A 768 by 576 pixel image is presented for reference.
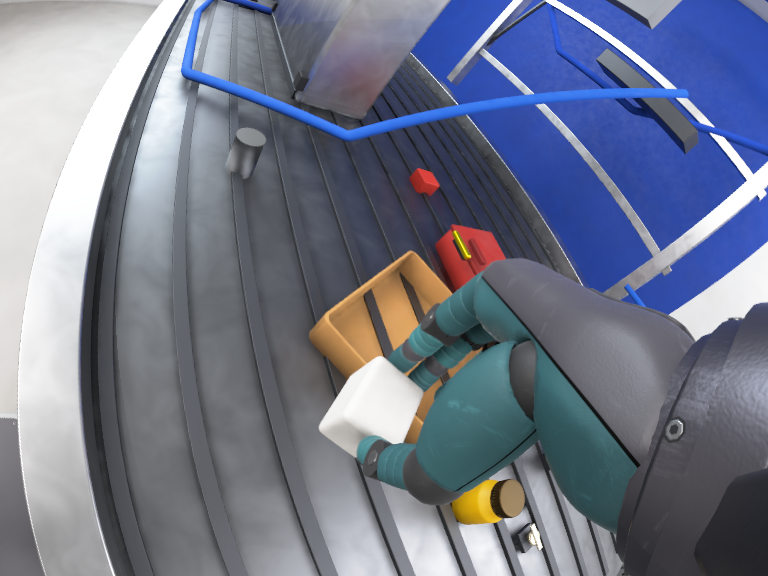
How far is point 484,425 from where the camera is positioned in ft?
0.25

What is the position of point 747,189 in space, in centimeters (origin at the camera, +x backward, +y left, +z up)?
(-65.7, -124.5, 33.7)

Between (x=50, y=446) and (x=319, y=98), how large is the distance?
73.0 centimetres

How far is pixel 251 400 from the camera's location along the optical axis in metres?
0.30

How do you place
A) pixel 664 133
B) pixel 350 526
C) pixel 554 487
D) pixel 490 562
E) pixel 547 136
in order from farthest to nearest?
1. pixel 547 136
2. pixel 664 133
3. pixel 554 487
4. pixel 490 562
5. pixel 350 526

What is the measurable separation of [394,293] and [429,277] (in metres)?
0.06

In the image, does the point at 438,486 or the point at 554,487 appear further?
the point at 554,487

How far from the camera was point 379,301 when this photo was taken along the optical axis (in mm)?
462

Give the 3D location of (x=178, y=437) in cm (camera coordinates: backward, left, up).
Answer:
(-24.2, 18.0, -13.1)

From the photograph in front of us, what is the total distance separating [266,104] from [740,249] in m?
2.34

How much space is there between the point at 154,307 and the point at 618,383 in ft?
1.19

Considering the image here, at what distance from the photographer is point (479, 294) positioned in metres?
0.12

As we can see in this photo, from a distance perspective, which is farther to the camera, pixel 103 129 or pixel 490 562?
pixel 490 562

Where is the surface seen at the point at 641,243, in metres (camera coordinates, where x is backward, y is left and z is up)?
(-1.710, -1.611, 0.278)

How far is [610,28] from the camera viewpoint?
162.7cm

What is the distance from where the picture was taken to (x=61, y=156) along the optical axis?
1.02 m

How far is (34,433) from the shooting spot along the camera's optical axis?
13.5cm

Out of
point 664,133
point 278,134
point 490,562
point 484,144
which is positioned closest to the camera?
point 490,562

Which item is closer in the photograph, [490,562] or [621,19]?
[490,562]

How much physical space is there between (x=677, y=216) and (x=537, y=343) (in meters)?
2.29

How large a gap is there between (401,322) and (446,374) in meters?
0.09

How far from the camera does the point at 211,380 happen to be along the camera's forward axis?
0.947ft

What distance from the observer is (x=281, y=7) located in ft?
2.71
